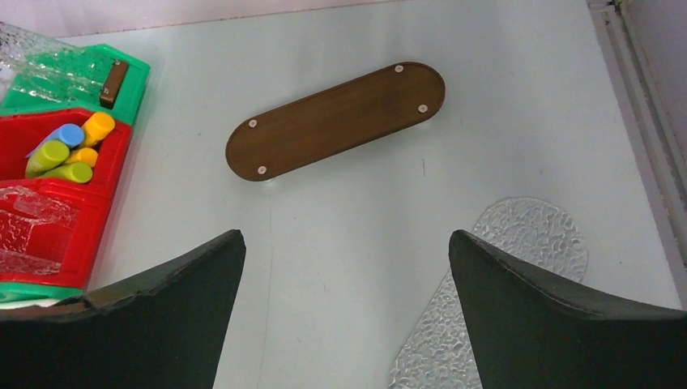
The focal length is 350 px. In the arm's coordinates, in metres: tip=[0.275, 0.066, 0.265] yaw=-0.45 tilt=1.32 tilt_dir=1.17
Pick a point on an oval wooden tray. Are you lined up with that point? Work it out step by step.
Oval wooden tray: pixel (387, 100)
Going straight down, the gripper lands at: (395, 308)
Offset right in the image ≈ 0.007 m (as if seen from straight overhead; perspective puts the point's pixel left of the landing spot)
Offset up in the image ≈ 0.259 m
Image right, in the arm's axes = (cos(yaw), sin(yaw)) = (cos(-0.45), sin(-0.45)) = (0.900, -0.435)
Image up, in the arm's axes = (-sin(yaw), cos(yaw)) = (0.435, 0.900)
Move = offset right × image right + offset up × image up = 0.007 × (0.900, -0.435) + 0.259 × (0.435, 0.900) = (0.119, 0.230) m
Target = tip + move = (0.275, 0.066) + (0.119, 0.230) = (0.394, 0.296) m
Length of the move = √(0.119² + 0.230²) = 0.259 m
Lined up (within 0.02 m)? 0.259 ≥ 0.02, so no
